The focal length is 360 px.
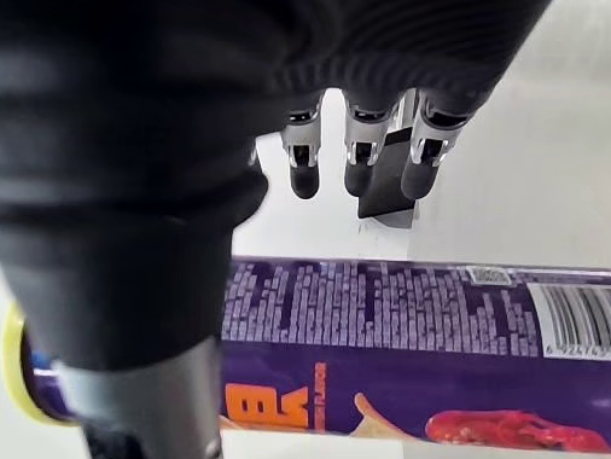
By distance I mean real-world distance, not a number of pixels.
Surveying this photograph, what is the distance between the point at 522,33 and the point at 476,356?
0.084 meters

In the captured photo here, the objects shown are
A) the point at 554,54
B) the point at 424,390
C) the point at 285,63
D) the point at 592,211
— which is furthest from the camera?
the point at 554,54

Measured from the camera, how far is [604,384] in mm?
107

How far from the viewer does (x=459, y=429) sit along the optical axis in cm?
11.0

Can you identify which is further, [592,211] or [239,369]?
[592,211]

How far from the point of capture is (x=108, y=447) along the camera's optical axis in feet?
0.208

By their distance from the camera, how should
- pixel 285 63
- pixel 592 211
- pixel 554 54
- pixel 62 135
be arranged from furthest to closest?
1. pixel 554 54
2. pixel 592 211
3. pixel 285 63
4. pixel 62 135

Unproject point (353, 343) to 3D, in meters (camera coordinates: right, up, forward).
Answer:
(0.015, -0.035, 0.111)

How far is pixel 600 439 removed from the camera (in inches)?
4.36

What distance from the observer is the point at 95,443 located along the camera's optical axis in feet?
0.209

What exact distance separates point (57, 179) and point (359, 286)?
9.3cm

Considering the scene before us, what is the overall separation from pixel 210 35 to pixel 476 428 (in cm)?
12.4

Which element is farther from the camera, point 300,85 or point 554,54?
point 554,54

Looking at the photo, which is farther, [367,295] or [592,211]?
[592,211]

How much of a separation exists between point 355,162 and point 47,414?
169 mm

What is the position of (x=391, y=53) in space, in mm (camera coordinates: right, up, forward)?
(16, 33, 73)

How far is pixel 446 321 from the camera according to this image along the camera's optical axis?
11.4cm

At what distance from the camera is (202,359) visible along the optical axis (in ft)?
0.209

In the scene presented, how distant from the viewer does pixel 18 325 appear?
0.391ft

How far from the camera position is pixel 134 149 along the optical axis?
0.152ft

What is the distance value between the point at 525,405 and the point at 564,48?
23.5 cm

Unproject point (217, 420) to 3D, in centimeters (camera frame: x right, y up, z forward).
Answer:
(-1.8, -4.0, 7.2)

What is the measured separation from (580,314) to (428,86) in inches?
3.49
